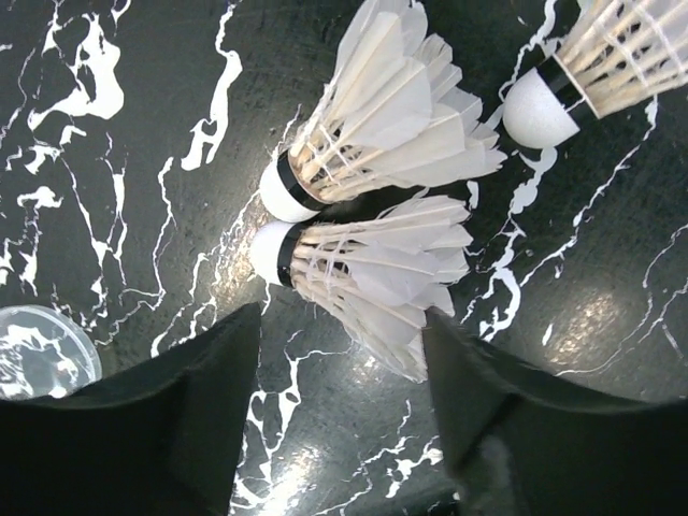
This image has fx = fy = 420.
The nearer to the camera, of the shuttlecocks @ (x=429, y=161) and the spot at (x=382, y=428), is the shuttlecocks @ (x=429, y=161).
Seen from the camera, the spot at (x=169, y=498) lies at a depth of 0.08 metres.
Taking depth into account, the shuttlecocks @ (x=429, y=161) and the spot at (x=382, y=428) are 0.14 metres apart.
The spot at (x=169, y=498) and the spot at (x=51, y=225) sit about 0.17 metres from each other.
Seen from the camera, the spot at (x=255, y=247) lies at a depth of 0.17 metres.
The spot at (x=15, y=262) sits 0.21 metres from the camera.
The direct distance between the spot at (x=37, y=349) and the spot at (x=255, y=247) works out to 0.15 metres.
